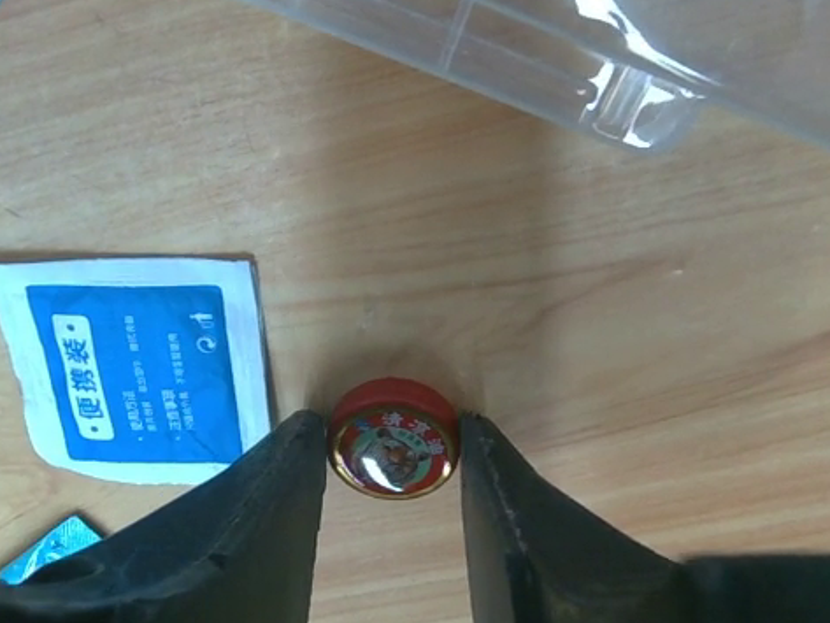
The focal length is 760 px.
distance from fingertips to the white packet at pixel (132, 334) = 2.1 in
